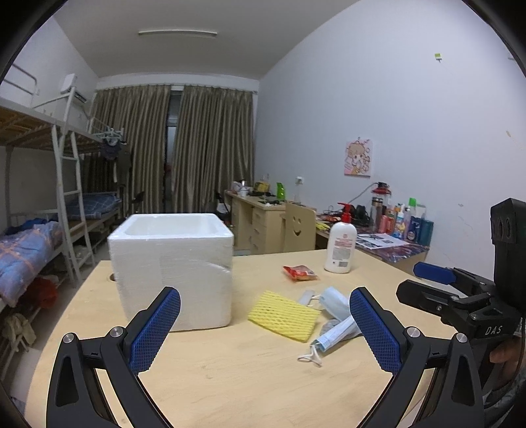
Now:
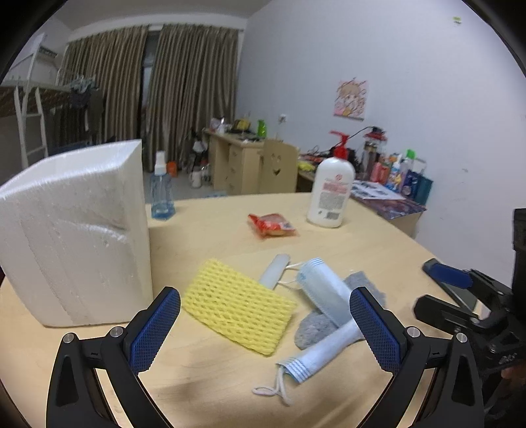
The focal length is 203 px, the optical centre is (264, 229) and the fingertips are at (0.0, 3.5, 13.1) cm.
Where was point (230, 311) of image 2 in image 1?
[281, 317]
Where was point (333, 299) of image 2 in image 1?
[342, 309]
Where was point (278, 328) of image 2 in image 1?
[310, 324]
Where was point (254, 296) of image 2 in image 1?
[294, 309]
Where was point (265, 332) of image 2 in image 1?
[303, 326]
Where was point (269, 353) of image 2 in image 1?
[305, 340]
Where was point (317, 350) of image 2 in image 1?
[334, 329]
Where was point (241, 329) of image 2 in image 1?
[288, 326]
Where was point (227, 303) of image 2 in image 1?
[279, 313]
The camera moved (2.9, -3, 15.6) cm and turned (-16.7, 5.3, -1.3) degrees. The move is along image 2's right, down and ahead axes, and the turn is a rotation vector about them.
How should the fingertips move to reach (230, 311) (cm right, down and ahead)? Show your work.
In image 1: (281, 317)
Lens distortion: too large to triangulate
Depth by eye ~ 18.5 cm
Right of the camera ~ -3.3 cm
Down from the camera ~ 8.0 cm
From the fingertips = (right, down, depth) - fingertips = (-3.3, 8.0, 18.5) - (0.0, 3.5, 13.1) = (-3.3, 4.5, 5.4) cm
Is that point where the fingertips would close? no
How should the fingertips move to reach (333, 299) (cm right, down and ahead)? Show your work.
In image 1: (342, 309)
Lens distortion: too large to triangulate
Depth by eye ~ 18.7 cm
Right of the camera ~ 7.0 cm
Down from the camera ~ 7.1 cm
From the fingertips = (right, down, depth) - fingertips = (7.0, 7.1, 18.7) - (0.0, 3.5, 13.1) = (7.0, 3.6, 5.6) cm
Is that point where the fingertips would close? no
